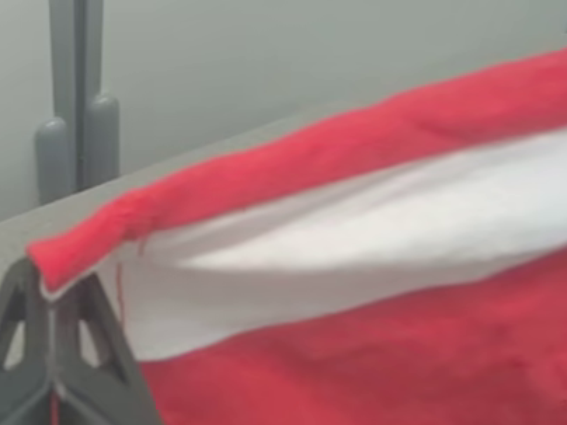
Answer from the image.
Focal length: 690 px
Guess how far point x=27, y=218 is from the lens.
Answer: The z-distance from the camera to point x=27, y=218 is 44.9 centimeters.
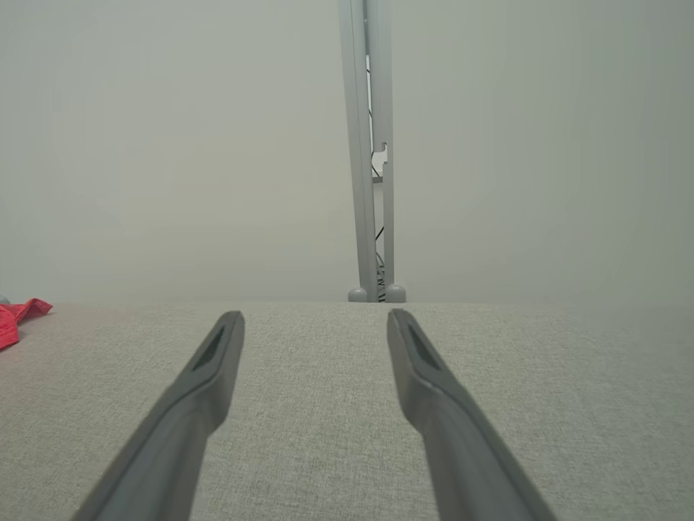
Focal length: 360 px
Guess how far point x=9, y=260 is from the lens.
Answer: The z-distance from the camera to point x=9, y=260 is 78.3 centimeters.
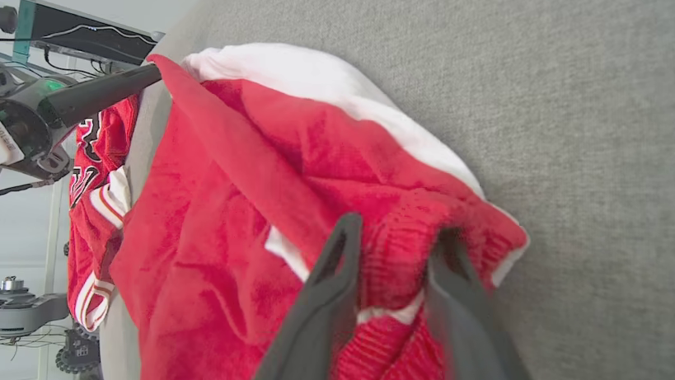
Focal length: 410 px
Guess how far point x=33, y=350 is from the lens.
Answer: The z-distance from the camera to point x=33, y=350 is 201.4 centimeters.
